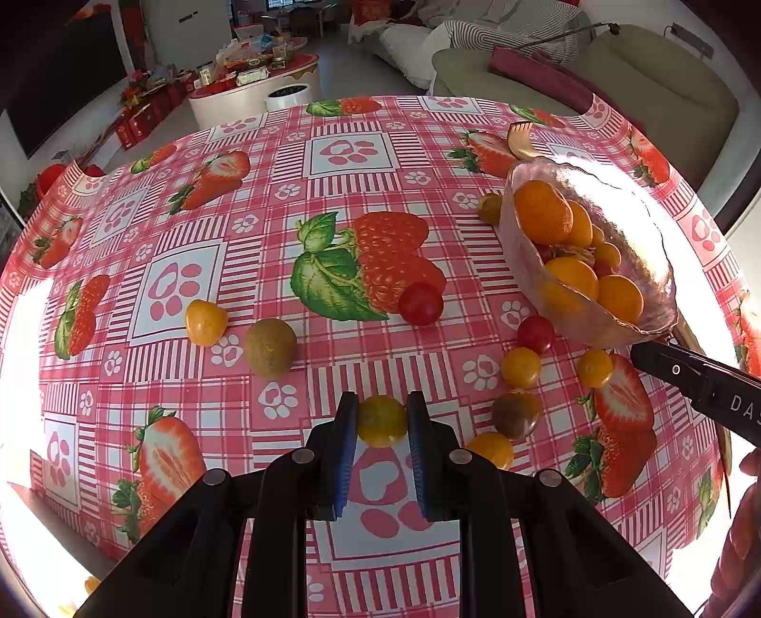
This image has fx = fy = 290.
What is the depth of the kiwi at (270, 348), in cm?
12.6
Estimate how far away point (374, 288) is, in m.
0.154
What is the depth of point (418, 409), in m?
0.100
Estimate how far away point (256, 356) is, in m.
0.117
